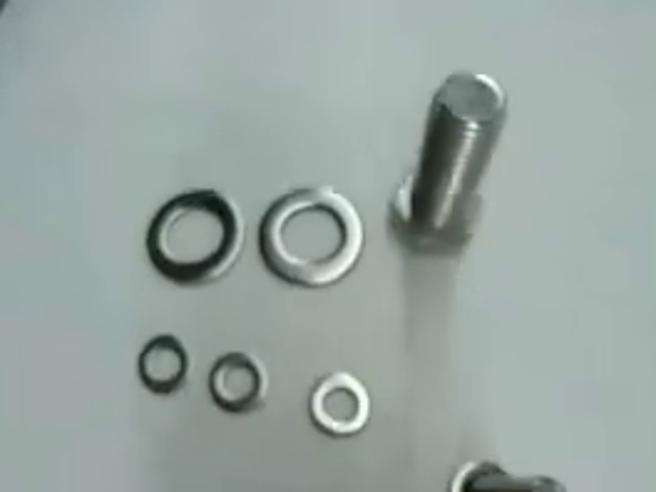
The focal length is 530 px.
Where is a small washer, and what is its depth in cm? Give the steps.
Location: (341, 381)
Edge pixels: (340, 373), (340, 436)
Apparent size = 436 - 373 = 63 px
Physical size ≈ 1.9 cm
Depth = focal length · physical size / apparent size = 530 · 1.9 / 63 = 16.0 cm
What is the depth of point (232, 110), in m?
0.193
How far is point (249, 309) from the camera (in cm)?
17.2
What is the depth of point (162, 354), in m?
0.167
